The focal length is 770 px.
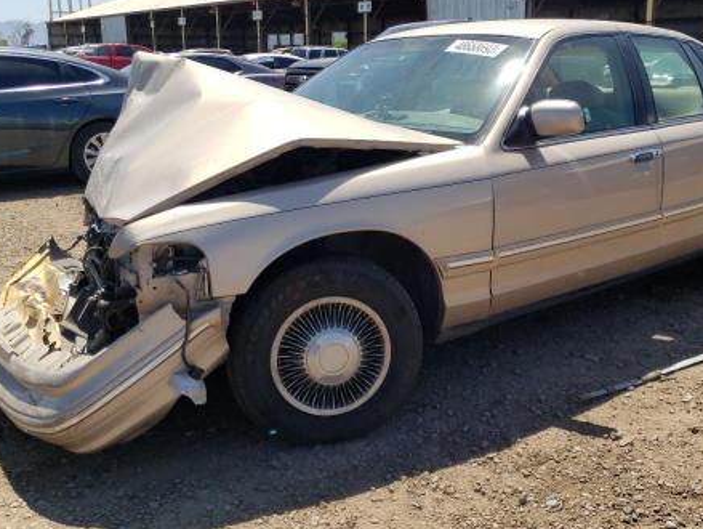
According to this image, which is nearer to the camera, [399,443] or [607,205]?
[399,443]

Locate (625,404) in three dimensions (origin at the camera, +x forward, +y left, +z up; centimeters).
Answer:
(341, -123, -63)

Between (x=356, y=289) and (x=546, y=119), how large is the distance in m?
1.14

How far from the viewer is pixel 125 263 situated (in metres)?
2.99

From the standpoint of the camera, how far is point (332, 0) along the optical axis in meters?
41.0

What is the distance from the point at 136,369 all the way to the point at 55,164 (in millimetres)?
6101

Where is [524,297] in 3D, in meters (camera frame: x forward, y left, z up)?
(3.61, -0.82, -0.16)

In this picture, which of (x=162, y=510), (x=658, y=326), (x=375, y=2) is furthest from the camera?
(x=375, y=2)

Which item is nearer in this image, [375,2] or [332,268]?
[332,268]

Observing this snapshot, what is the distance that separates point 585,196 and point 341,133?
1336 millimetres

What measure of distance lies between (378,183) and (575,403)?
53.7 inches

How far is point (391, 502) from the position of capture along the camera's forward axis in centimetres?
278

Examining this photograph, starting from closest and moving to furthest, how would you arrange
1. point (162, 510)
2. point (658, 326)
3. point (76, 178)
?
point (162, 510), point (658, 326), point (76, 178)

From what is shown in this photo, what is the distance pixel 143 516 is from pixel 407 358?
45.0 inches

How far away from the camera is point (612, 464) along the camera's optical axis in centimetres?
295

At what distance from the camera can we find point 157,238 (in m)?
2.75

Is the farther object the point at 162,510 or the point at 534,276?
the point at 534,276

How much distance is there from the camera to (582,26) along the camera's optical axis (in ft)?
13.0

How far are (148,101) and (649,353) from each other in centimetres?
283

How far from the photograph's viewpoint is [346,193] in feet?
9.87

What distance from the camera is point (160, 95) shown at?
3.74 meters

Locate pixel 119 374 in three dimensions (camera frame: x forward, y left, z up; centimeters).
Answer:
(277, 80, -38)

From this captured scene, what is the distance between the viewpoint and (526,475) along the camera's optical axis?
2.90 metres
